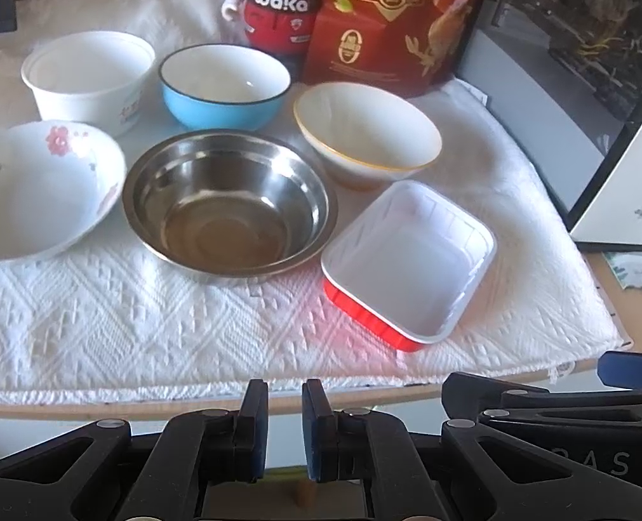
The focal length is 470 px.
What distance is pixel column 89, row 20 from the camera at in cm? Tell me briefly. -> 52.8 cm or so.
Depth estimate for pixel column 460, row 166, please. Report lengths in cm. Tell me briefly. -> Around 57.0 cm.
Which is nearest the camera out of pixel column 460, row 433 and pixel column 10, row 494? Tell me briefly. -> Pixel column 10, row 494 is nearer.
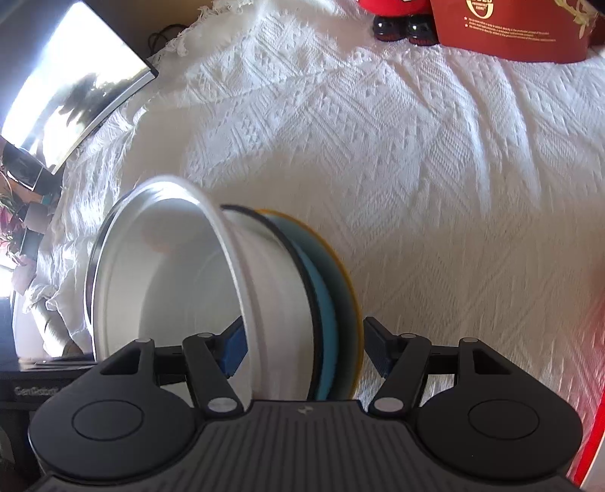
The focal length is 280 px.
What distance is pixel column 210, row 324 from the camera at in cm? Tell me briefly. -> 16.1 cm or so.
Depth estimate for pixel column 108, row 69, please. Report lengths in cm. Tell me briefly. -> Around 29.7 cm.
Which is nearest the camera out of pixel column 407, row 190 and pixel column 115, row 380? Tell me briefly. -> Pixel column 115, row 380 is nearer.
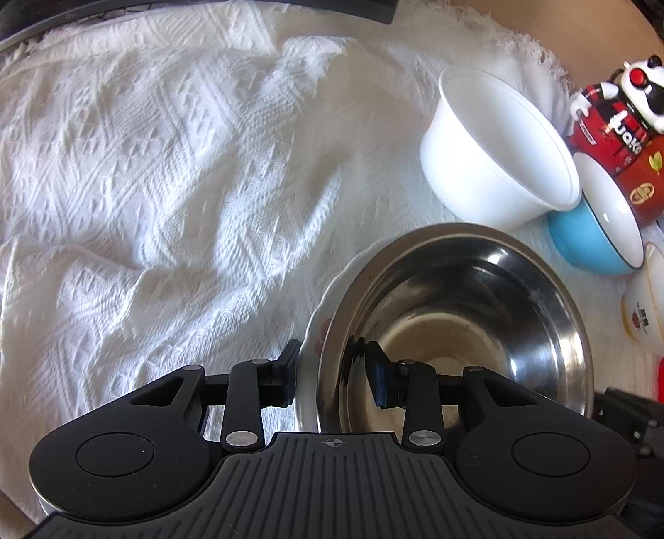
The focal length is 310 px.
What distance is pixel column 113, row 75 from the camera at in cm? Tell me briefly. -> 16.7 cm or so.
Depth estimate for pixel column 337, row 186, please. Report lengths in cm. Tell me briefly. -> Around 19.0 cm.
Which is nearest the camera out of pixel column 454, row 182 and pixel column 427, row 233? Tell me briefly. -> Pixel column 427, row 233 is nearer.
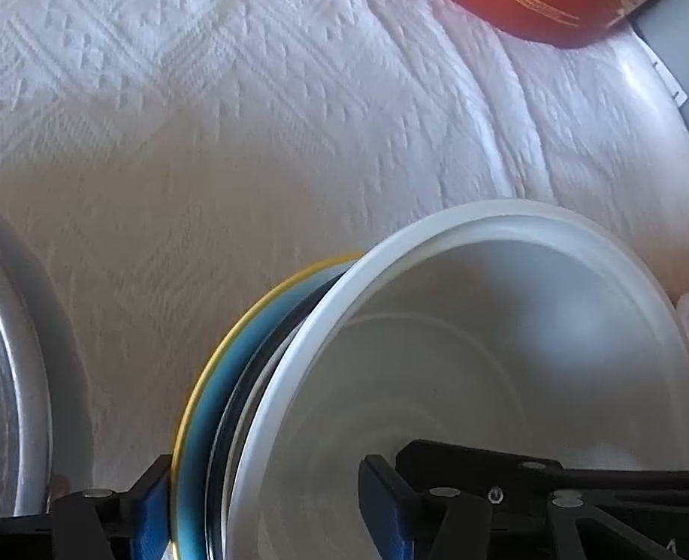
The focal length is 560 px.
What distance is pixel column 614, row 87 from the camera at in cm? Tell me briefly. -> 43.8 cm or so.
Depth estimate for pixel column 660, row 301, please. Report lengths in cm. Tell me briefly. -> Around 14.0 cm.
Which is nearest the camera out of pixel column 555, row 98 and pixel column 155, row 440? Tell me briefly. -> Pixel column 155, row 440 is nearer.
